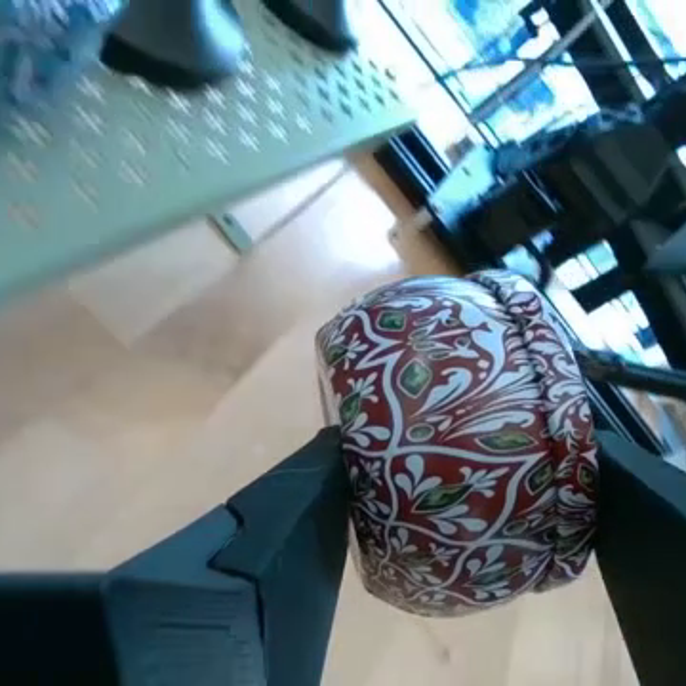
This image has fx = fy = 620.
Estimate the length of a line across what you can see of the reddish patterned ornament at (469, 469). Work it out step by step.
Actual span ≈ 5.6 cm
Endpoints: (431, 277), (497, 604)
Span in pixels = √((497 - 431)² + (604 - 277)²) = 334 px
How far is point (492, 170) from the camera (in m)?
0.632
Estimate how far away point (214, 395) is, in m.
0.301
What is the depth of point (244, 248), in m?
0.359
